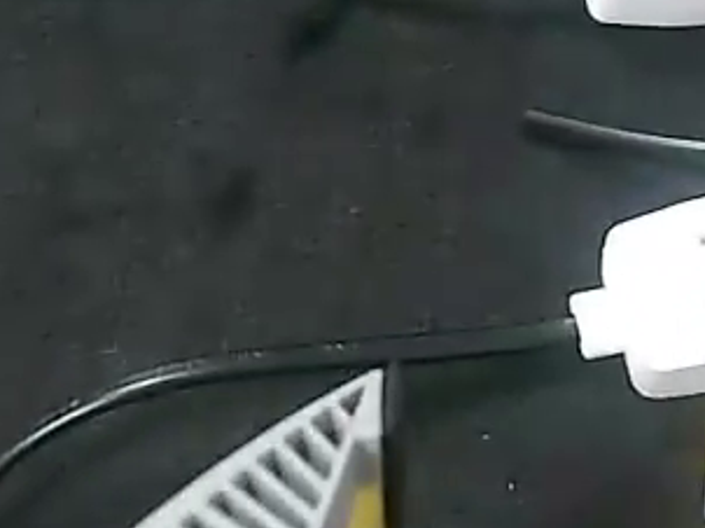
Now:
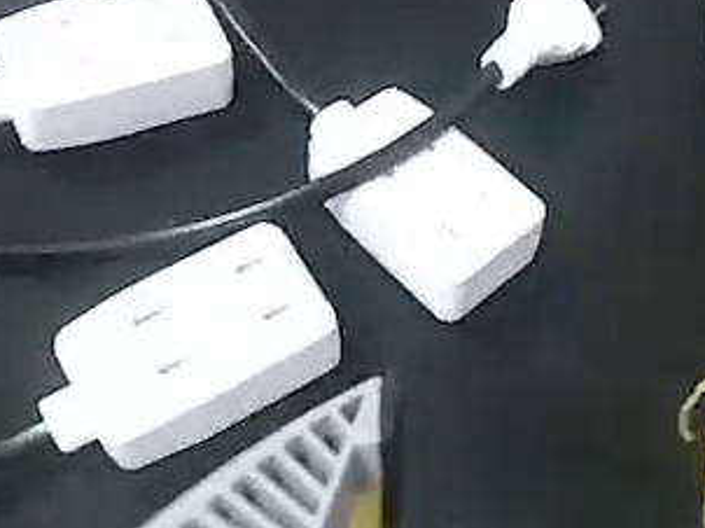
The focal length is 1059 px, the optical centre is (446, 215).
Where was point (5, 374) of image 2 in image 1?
[537, 257]
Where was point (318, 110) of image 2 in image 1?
out of view
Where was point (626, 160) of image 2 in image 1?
out of view
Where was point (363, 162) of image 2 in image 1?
out of view
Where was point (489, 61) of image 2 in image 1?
out of view
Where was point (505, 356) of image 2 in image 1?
out of view
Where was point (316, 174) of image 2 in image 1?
out of view
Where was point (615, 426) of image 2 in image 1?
out of view
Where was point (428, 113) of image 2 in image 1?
out of view
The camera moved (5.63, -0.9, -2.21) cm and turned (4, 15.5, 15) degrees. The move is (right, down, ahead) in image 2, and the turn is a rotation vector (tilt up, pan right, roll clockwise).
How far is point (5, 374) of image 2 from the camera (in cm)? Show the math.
In image 1: (537, 257)
Lens distortion: small
Without the rotation = (537, 257) rotated by (-4, -15.5, -15) degrees = (269, 344)
Shift in x = 269 − 5 = 264 px
Pixels from centre = 269 − 446 = -177 px
Depth = (focal length × move right − pixels from centre × move ahead) ÷ shift = (1059 × 5.63 − (-177) × (-2.21)) ÷ 264 = (5962.17 − 391.17) ÷ 264 = 5571 ÷ 264 = 21.1 cm
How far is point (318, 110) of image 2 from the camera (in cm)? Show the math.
In image 1: out of view, so can't triangulate
Depth by eye ≈ 25.4 cm
